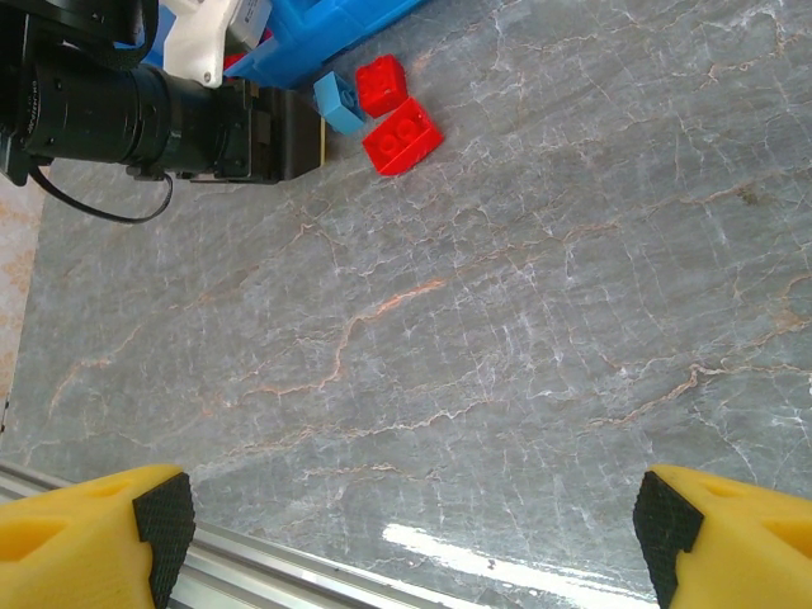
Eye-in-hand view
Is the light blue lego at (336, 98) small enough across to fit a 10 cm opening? yes
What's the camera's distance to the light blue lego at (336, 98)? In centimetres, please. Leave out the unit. 35.9
